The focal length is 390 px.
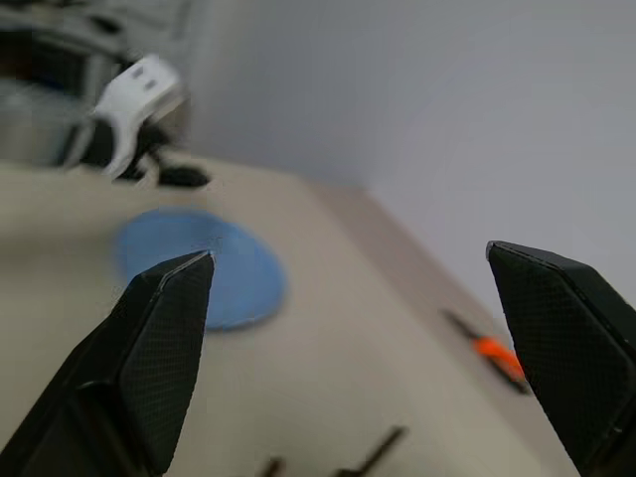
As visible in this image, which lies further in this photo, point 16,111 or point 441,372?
point 441,372

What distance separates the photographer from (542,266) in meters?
0.078

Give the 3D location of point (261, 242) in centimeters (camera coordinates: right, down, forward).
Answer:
(-7.3, 0.7, 56.3)

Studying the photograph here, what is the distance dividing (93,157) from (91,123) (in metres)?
0.029

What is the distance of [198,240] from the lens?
0.484m

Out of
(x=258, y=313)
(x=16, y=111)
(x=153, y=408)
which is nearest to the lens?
(x=153, y=408)

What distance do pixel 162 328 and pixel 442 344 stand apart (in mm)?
524

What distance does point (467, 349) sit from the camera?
551 mm

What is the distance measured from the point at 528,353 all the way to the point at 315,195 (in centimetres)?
71.3

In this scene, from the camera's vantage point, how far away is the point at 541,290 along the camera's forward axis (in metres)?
0.078

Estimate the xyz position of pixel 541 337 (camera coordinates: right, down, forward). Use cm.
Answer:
(4.6, 2.0, 7.9)

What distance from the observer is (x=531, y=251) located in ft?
0.286

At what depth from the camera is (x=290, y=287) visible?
506 millimetres

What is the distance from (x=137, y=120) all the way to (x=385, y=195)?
2.118 feet

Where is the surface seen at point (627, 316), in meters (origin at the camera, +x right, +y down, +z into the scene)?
(0.052, 0.013, 0.064)

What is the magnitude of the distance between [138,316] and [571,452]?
8.1cm

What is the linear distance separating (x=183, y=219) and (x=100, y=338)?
451mm

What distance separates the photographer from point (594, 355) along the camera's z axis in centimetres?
6.4

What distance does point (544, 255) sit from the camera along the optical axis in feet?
0.271

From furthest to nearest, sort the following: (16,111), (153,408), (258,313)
(258,313)
(16,111)
(153,408)

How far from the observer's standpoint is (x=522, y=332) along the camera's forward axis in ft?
0.284

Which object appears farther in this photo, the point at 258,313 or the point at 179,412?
the point at 258,313
